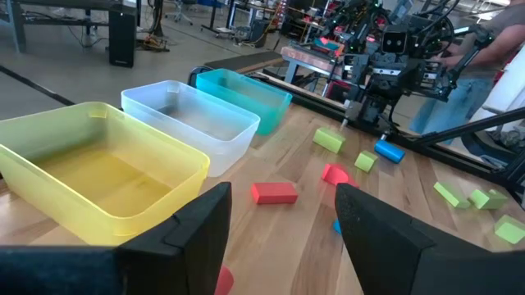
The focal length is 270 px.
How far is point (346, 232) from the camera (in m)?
0.10
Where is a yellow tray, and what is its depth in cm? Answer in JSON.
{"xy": [108, 174], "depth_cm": 31.9}
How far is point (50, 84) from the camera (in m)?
2.19
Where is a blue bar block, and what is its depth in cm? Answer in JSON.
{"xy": [394, 154], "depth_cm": 58.1}
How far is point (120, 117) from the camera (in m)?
0.33
